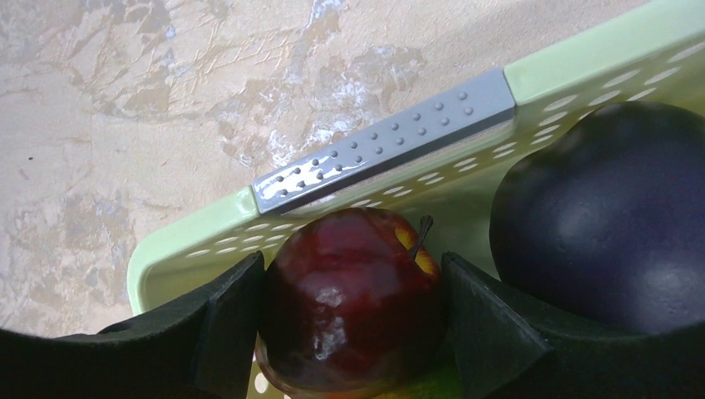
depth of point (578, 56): 84 mm
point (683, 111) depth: 93 mm
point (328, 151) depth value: 104 mm
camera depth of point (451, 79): 172 mm
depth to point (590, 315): 96 mm
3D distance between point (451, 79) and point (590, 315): 119 mm
